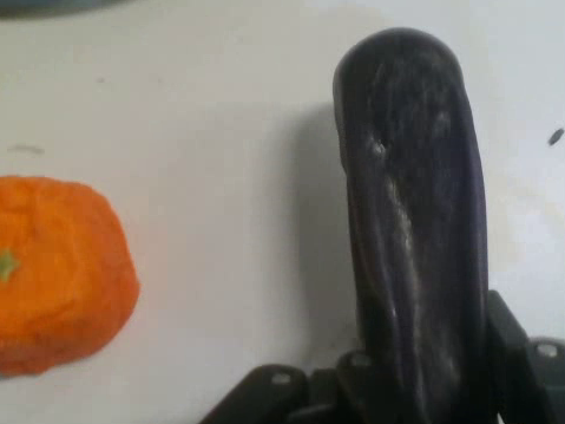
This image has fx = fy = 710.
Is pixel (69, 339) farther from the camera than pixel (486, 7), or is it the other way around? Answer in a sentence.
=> My answer is pixel (486, 7).
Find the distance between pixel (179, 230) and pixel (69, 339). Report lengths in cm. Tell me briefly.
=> ~6.0 cm
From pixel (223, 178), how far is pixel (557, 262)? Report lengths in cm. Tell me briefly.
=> roughly 12.1 cm
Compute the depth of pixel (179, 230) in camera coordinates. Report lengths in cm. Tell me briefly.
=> 24.8 cm, roughly.
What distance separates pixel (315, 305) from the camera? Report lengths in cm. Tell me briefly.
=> Somewhere near 24.3 cm.
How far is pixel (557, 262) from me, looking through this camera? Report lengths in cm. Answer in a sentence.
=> I'd say 24.9 cm.
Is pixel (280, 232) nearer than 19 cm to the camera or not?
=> No.
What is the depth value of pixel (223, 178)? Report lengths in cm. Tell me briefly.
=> 25.3 cm from the camera.
